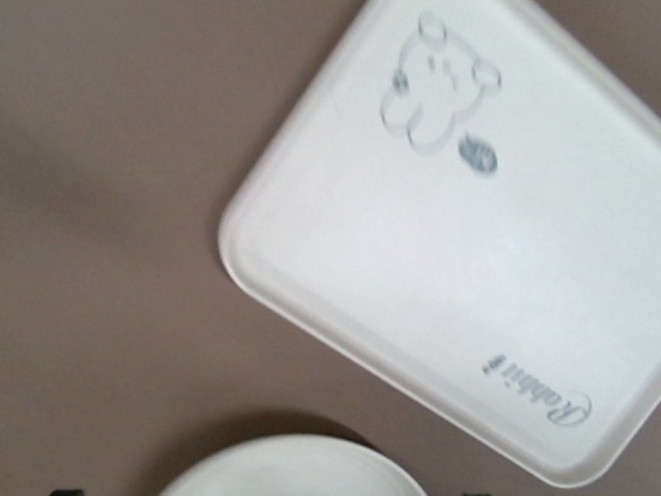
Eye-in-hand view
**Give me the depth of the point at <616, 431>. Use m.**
approximately 0.429 m

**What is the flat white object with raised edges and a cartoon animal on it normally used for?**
It is normally used for carrying or holding things, such as food and dishes.

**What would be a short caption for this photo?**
White tray on a brown surface

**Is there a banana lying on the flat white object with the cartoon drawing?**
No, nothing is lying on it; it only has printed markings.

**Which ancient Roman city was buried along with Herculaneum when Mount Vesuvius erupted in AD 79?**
Pompeii

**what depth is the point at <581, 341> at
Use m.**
approximately 0.410 m

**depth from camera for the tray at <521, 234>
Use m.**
approximately 0.388 m

